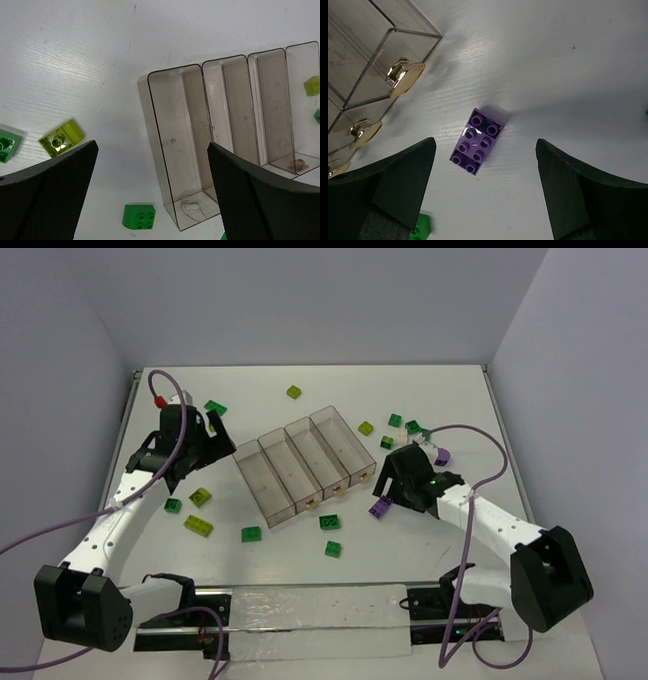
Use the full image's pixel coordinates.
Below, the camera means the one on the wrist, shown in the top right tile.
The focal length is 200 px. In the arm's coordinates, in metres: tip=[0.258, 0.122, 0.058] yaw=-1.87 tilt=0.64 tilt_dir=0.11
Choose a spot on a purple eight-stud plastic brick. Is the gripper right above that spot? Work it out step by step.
Purple eight-stud plastic brick: at (476, 141)
Where the gripper would land: (496, 129)
Offset right in the picture ~ -0.020 m
Offset up in the picture ~ -0.013 m
Picture right, in the arm's axes = (cos(yaw), sin(yaw)) = (cos(-1.87), sin(-1.87)) = (-0.295, -0.956)
Picture up, in the arm's axes = (-sin(yaw), cos(yaw)) = (0.956, -0.295)
Move = offset right * picture right + offset up * picture up = -0.020 * (-0.295, -0.956) + (-0.013) * (0.956, -0.295) = (-0.007, 0.023) m
New position = tip + move = (0.258, 0.122) + (-0.007, 0.023) = (0.251, 0.145) m
Distance to move = sqrt((-0.007)**2 + 0.023**2) = 0.024 m
Lined up (within 0.02 m)? 0.024 >= 0.02, so no
